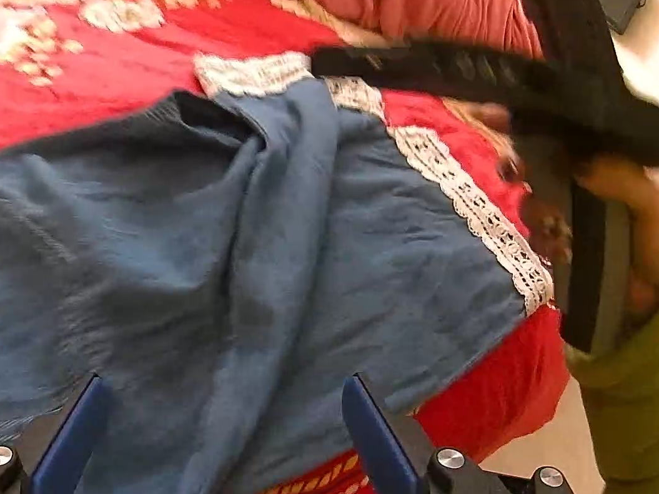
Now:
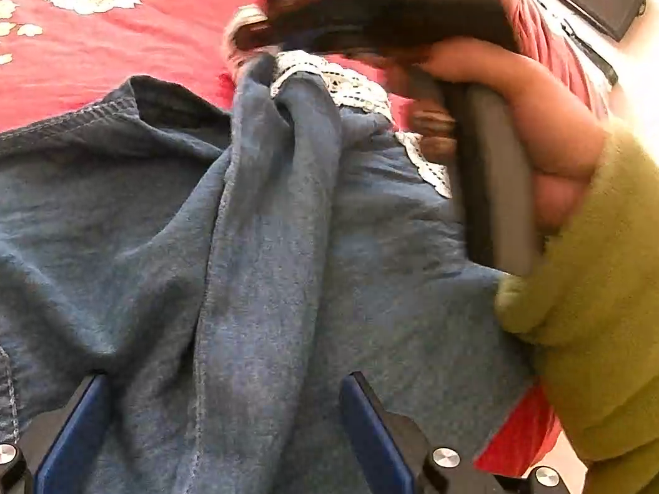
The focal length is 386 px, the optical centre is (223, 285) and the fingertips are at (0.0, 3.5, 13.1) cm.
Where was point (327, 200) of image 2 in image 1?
[327, 182]
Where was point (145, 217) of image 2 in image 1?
[184, 192]
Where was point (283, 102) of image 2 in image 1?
[289, 107]
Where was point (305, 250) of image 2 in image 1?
[309, 221]
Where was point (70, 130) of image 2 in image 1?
[128, 127]
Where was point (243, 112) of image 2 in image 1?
[258, 116]
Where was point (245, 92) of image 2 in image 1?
[259, 99]
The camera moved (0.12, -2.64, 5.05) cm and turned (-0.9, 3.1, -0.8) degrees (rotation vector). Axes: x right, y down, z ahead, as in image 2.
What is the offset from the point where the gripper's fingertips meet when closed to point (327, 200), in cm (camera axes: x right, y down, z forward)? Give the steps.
Match in image 1: (327, 182)
Lens distortion: too large to triangulate
Depth: about 16.3 cm
Right of the camera: about 4.6 cm
Down from the camera: about -3.8 cm
Offset = (right, down, depth) - fingertips = (4.6, -3.8, 16.3) - (0.0, 3.5, 13.1) = (4.6, -7.3, 3.2) cm
Between the fingers? no
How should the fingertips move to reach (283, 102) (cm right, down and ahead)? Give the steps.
Match in image 1: (289, 107)
Lens distortion: too large to triangulate
Depth: about 19.5 cm
Right of the camera: about 3.3 cm
Down from the camera: about -10.1 cm
Offset = (right, down, depth) - fingertips = (3.3, -10.1, 19.5) - (0.0, 3.5, 13.1) = (3.3, -13.6, 6.4) cm
Between the fingers? no
